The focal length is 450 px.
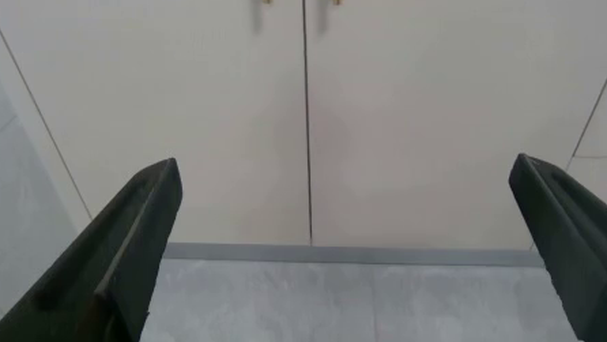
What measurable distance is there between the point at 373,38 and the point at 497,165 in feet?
0.950

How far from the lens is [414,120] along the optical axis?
2.034 feet

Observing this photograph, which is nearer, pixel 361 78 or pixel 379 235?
pixel 361 78

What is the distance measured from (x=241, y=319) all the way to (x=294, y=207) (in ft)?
0.830

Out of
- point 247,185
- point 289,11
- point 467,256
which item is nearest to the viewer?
point 289,11

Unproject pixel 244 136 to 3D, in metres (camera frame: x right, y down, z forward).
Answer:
(-0.085, -0.050, 0.648)

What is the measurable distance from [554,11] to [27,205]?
0.753m

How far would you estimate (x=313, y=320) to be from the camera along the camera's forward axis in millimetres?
816

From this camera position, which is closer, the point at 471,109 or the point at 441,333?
the point at 471,109

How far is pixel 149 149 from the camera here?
2.192ft

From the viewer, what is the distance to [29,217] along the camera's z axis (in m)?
0.660

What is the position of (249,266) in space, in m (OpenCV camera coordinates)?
(-0.111, 0.197, 0.912)

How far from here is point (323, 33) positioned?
54.0 centimetres

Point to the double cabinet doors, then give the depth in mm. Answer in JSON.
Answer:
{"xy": [304, 64], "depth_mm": 569}

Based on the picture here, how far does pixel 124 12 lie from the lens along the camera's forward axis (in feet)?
1.745

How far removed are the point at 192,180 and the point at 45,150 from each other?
220 millimetres

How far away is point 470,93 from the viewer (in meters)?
0.586

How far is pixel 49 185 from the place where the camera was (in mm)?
708
